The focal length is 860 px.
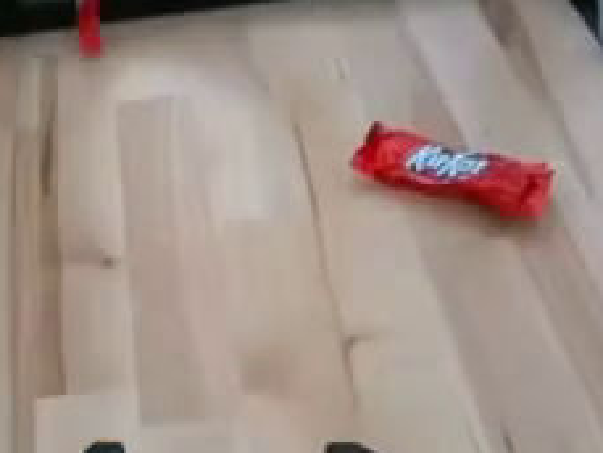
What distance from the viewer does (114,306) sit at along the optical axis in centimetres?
37.9

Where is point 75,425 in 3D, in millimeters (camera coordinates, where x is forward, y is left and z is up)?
(333, 92, -81)

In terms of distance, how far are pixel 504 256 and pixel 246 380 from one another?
0.440 feet

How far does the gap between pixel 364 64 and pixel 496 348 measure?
207 mm

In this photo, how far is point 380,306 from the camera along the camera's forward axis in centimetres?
38.4

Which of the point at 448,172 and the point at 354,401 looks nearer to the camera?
the point at 354,401

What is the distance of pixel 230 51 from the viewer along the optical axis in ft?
1.71

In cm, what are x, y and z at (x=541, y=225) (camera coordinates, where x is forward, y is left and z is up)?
(42.2, -10.8, -0.1)

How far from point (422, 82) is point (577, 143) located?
0.290 feet

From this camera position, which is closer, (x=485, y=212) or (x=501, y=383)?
(x=501, y=383)

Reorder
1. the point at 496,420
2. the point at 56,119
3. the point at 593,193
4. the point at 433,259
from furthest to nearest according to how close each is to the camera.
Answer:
the point at 56,119 > the point at 593,193 > the point at 433,259 > the point at 496,420

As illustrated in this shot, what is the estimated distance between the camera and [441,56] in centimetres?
51.9

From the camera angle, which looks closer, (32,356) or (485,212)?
(32,356)

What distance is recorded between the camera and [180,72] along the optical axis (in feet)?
1.66

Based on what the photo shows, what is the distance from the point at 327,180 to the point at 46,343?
164mm

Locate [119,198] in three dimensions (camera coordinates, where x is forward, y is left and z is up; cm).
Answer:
(42.9, 9.3, 1.4)

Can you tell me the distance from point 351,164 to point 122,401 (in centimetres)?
17.0

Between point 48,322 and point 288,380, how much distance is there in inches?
4.37

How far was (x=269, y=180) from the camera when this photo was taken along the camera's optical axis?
44.1 cm

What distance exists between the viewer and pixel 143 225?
1.364 ft

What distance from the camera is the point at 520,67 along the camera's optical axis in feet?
1.68

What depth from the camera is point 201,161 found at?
45.0cm

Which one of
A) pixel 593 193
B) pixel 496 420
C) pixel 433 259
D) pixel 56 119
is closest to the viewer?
pixel 496 420
